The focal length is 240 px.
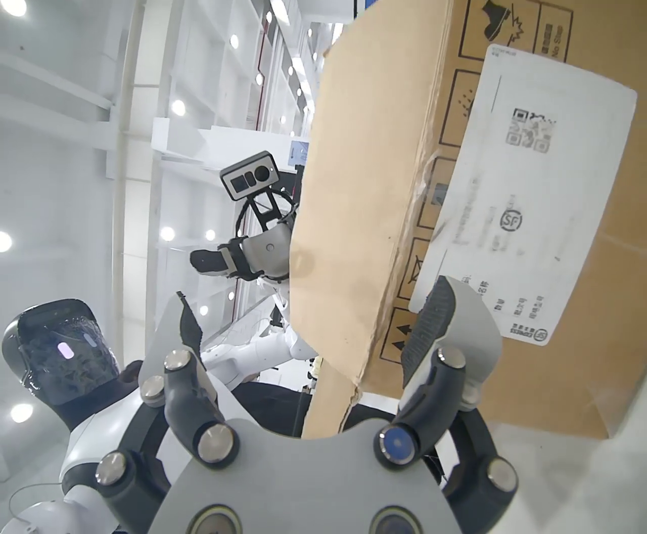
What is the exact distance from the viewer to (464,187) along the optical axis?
12.5 centimetres

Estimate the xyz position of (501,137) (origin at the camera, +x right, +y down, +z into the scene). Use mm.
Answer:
(92, -65, 117)

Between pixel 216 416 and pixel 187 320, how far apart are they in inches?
1.92

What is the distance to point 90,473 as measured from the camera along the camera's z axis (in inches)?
12.93

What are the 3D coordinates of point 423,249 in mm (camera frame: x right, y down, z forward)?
(59, -9, 137)

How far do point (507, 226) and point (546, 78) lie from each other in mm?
75

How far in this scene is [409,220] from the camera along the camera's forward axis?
0.441 ft

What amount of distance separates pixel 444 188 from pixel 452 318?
0.078 metres

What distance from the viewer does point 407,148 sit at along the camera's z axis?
0.131 meters

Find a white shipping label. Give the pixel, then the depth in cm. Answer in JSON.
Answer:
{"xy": [531, 203], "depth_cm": 12.1}

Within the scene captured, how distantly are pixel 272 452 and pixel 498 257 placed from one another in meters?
0.139

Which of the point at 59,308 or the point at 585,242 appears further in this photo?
the point at 59,308

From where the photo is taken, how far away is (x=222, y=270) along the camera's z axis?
247mm

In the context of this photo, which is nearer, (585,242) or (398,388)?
(585,242)

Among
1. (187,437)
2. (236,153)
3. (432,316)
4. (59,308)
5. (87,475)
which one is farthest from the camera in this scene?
(236,153)

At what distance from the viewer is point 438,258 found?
0.136m

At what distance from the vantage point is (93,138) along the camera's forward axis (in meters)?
3.228

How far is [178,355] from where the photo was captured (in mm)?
79
